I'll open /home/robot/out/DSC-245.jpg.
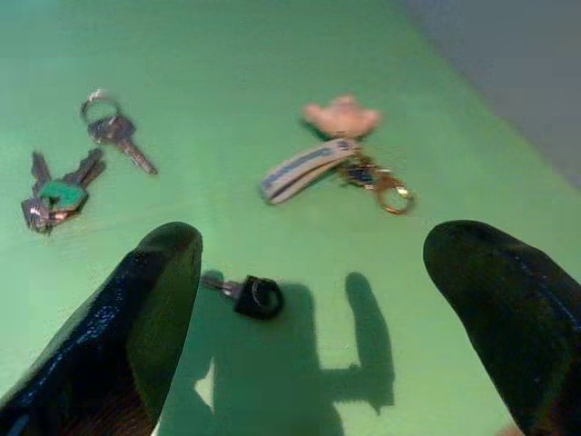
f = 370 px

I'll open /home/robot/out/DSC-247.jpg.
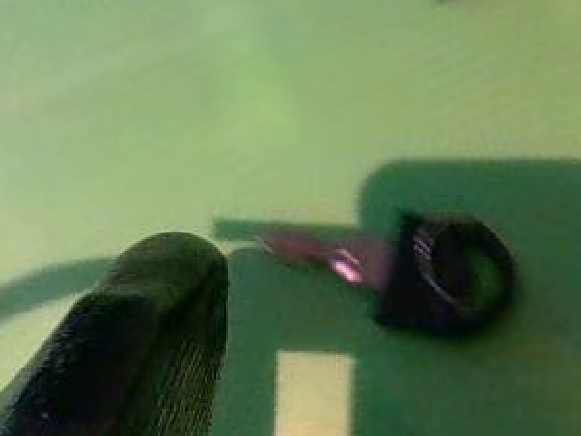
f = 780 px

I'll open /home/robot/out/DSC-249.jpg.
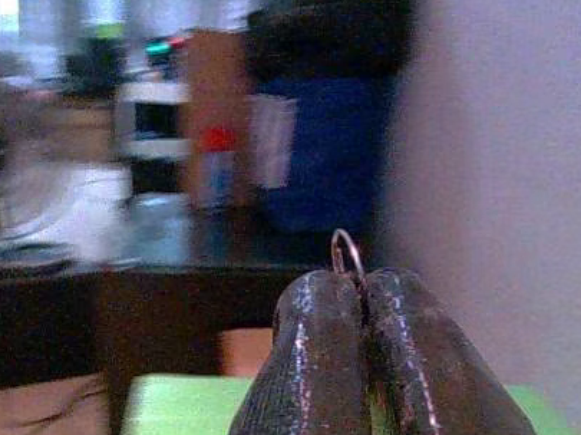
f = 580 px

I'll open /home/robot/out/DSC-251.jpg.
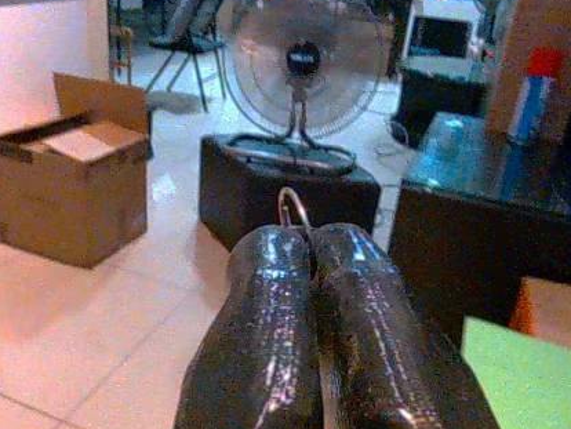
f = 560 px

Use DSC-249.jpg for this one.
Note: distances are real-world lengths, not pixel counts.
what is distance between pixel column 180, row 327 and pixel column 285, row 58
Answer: It's about 50.7 cm.
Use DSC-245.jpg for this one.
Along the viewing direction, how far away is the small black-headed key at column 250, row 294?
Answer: Depth: 17.8 cm.
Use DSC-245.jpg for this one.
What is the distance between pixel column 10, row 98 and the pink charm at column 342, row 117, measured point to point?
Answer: That's roughly 20.0 cm.
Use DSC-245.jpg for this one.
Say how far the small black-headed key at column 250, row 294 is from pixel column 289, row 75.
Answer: Just about 17.6 cm.
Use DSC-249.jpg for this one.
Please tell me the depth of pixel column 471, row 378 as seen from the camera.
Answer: Roughly 6.5 cm.
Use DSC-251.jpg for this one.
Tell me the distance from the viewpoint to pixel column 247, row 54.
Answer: Somewhere near 147.0 cm.
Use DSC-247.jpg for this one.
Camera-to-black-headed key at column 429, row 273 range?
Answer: Approximately 13.0 cm.
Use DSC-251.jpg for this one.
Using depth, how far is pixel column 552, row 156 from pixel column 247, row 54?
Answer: Somewhere around 79.7 cm.
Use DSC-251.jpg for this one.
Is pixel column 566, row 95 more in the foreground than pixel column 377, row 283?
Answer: no
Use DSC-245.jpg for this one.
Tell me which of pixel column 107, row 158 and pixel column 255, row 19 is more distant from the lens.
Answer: Pixel column 255, row 19.
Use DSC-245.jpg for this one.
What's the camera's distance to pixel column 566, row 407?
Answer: It's 6.1 cm away.
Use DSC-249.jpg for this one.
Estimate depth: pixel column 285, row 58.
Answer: Maybe 105.7 cm.
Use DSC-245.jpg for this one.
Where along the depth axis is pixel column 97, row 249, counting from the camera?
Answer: Around 17.9 cm.
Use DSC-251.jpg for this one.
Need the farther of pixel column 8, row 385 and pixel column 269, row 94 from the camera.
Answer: Pixel column 269, row 94, it's more distant.
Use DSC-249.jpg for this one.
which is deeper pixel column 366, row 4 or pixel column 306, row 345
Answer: Pixel column 366, row 4 is farther.
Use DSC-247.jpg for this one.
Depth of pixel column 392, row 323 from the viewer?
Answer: 12.8 cm, roughly.
